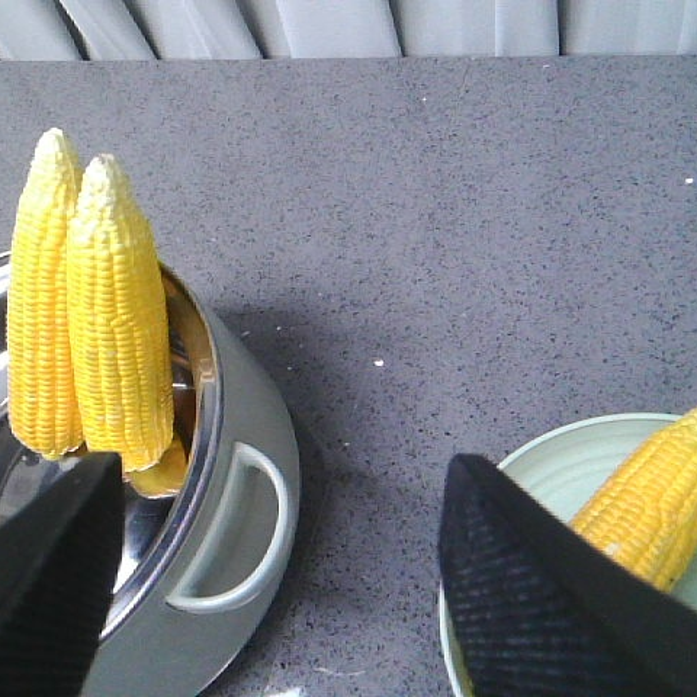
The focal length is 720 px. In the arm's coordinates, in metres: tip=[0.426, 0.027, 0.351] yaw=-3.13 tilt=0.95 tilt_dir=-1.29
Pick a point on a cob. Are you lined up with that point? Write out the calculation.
Cob: pixel (646, 519)
Going straight down, the gripper lands at: (476, 673)
Gap right in the image ≈ 0.086 m
Gap up in the image ≈ 0.054 m
Image right, in the arm's axes = (cos(yaw), sin(yaw)) = (cos(-3.13), sin(-3.13)) = (-1.000, -0.012)
Image up, in the arm's axes = (-sin(yaw), cos(yaw)) = (0.012, -1.000)
Move = gap right × image right + gap up × image up = 0.086 × (-1.000, -0.012) + 0.054 × (0.012, -1.000) = (-0.085, -0.055) m
Target = tip + move = (0.426, 0.027) + (-0.085, -0.055) = (0.341, -0.028) m
Length of the move = √((-0.085)² + (-0.055)²) = 0.101 m
Lined up (within 0.02 m)? 0.101 ≥ 0.02, so no
